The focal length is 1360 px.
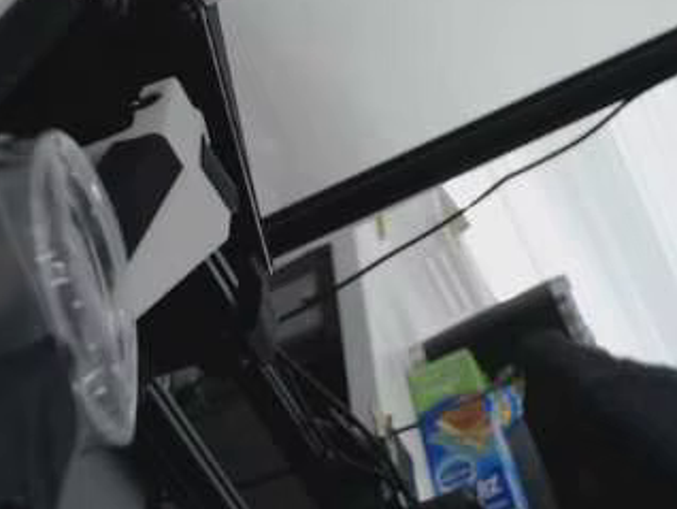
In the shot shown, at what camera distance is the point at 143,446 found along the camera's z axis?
61.2 cm

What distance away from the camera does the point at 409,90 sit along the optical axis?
0.744 m

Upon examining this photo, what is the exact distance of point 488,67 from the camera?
0.736 metres

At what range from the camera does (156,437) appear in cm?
61.0

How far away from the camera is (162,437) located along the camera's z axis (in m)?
0.609
